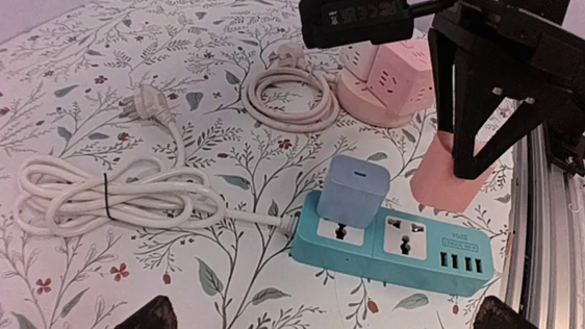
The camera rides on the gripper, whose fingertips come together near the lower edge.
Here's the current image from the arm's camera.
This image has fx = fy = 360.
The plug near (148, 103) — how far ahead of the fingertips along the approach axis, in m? 0.235 m
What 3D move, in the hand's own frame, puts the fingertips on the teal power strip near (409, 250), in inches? 2.4 in right; 3.6 in down; 5.1 in forward
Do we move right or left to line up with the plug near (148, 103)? left
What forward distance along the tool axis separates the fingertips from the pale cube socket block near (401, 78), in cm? 28.2 cm
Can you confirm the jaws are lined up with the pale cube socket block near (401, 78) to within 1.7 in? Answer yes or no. no
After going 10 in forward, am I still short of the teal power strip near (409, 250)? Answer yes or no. no
